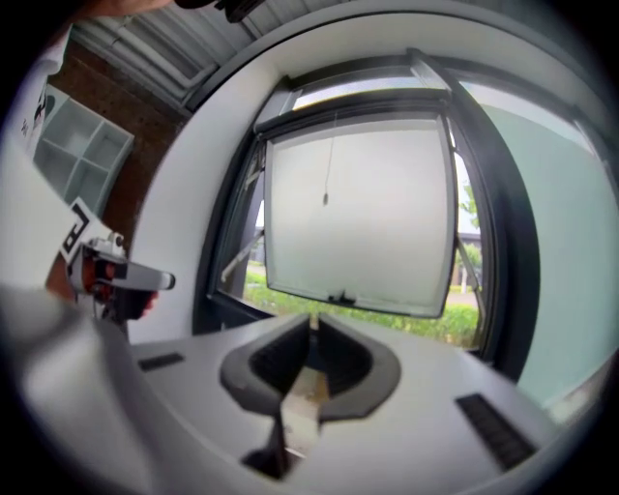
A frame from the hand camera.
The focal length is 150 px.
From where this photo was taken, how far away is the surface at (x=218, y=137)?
48.3 centimetres from the camera.
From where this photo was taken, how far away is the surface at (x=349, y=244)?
57.9 centimetres from the camera.
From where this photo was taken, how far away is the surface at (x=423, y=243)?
46.3 centimetres from the camera.
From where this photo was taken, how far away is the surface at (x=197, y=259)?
47.7 centimetres from the camera.
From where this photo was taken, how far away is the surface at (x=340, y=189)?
57.2 centimetres from the camera.
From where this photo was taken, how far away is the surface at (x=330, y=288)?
63.2 centimetres from the camera.
